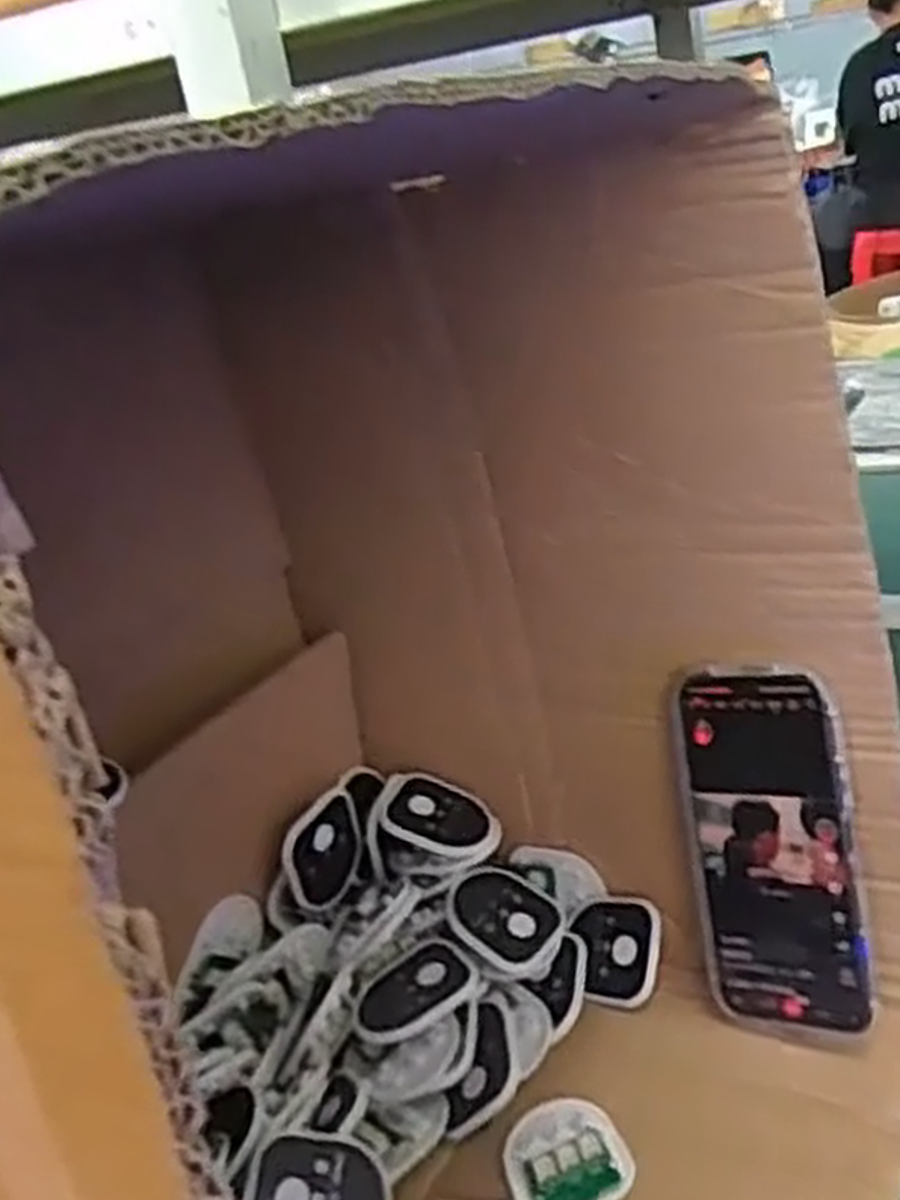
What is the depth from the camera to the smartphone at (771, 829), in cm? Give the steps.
Opposite edges: (752, 668), (795, 1029)
Physical size parallel to the image plane ~ 16.8 cm
Apparent size = sqrt((795 - 752)**2 + (1029 - 668)**2) = 364 px
Focal length ~ 1170 px
Distance = focal length * physical size / apparent size = 1170 * 16.8 / 364 = 54.0 cm
